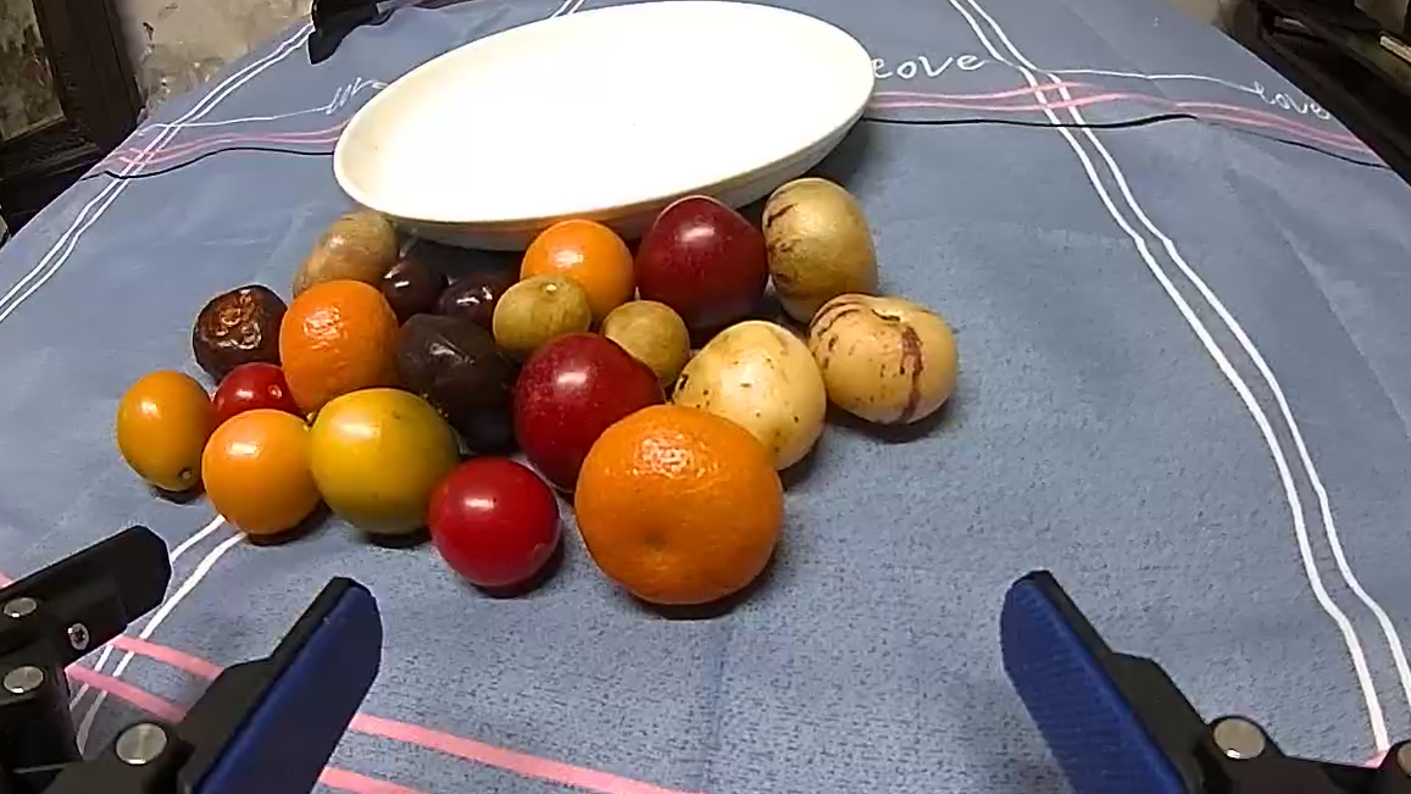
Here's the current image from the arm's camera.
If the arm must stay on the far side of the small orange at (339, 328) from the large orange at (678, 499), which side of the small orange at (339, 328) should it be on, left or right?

Left.

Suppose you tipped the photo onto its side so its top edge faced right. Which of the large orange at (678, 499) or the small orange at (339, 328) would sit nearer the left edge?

The large orange.

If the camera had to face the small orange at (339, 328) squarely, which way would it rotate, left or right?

Left.

